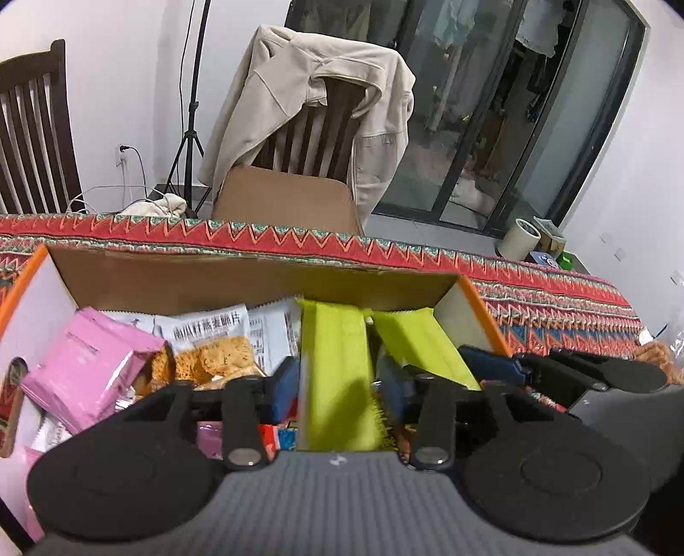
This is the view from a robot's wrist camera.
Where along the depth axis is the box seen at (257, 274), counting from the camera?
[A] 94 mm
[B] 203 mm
[B]
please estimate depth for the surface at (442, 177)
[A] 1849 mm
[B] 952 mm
[A]
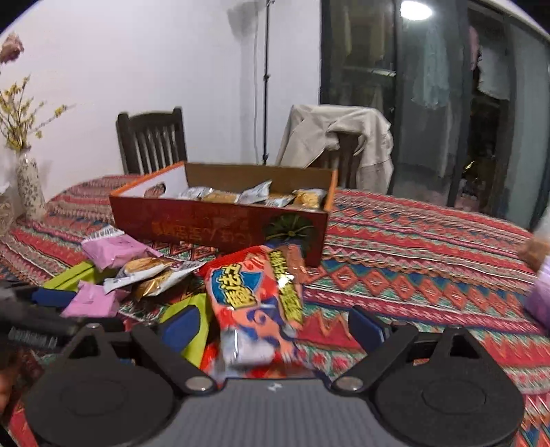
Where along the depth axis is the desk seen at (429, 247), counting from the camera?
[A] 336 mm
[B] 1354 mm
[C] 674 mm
[A]
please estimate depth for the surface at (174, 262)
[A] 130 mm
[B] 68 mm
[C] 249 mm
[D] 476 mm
[C]
